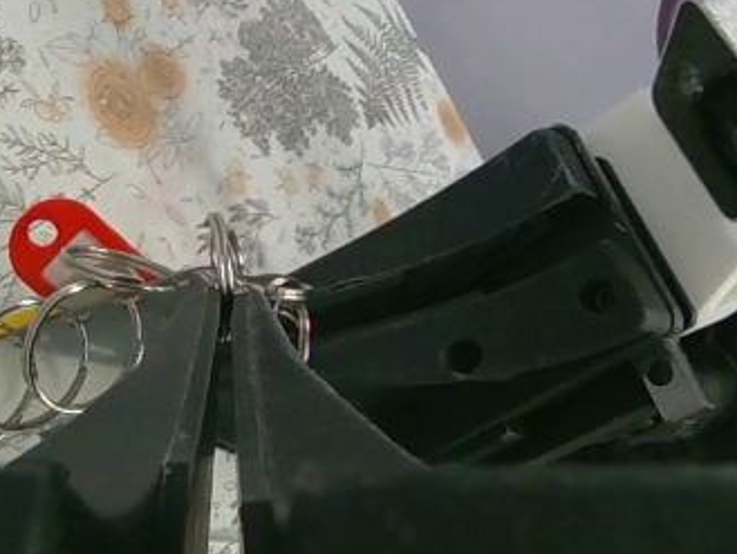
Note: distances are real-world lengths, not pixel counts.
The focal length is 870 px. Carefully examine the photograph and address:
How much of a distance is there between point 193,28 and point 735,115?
0.325 meters

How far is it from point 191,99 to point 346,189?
0.131 m

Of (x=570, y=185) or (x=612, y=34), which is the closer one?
(x=570, y=185)

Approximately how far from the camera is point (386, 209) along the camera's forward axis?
0.564 meters

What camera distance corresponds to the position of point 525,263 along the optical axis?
0.713 ft

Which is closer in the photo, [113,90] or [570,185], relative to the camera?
[570,185]

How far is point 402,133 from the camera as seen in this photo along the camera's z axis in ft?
2.034

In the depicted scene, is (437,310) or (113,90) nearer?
(437,310)

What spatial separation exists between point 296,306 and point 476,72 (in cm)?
60.9

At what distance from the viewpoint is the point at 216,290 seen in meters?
0.145

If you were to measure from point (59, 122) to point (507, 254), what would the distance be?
8.59 inches

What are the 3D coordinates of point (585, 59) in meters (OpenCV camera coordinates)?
(0.179, -0.181, 0.740)

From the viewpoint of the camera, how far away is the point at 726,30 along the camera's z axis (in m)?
0.188

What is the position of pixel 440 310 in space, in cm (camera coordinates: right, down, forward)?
(1.6, 0.7, 21.0)

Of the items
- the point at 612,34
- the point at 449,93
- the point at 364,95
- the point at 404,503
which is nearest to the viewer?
the point at 404,503

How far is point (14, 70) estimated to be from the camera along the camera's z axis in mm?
337

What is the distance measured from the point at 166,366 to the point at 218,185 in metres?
0.331

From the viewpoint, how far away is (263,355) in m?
0.111

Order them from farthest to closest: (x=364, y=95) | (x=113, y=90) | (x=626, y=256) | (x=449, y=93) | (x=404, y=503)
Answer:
(x=449, y=93) > (x=364, y=95) > (x=113, y=90) > (x=626, y=256) > (x=404, y=503)

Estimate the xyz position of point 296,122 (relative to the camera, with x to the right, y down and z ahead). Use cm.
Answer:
(-4.2, -9.1, 50.8)

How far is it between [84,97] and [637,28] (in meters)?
0.501

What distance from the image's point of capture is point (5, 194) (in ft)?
1.035

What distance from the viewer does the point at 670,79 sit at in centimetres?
21.1
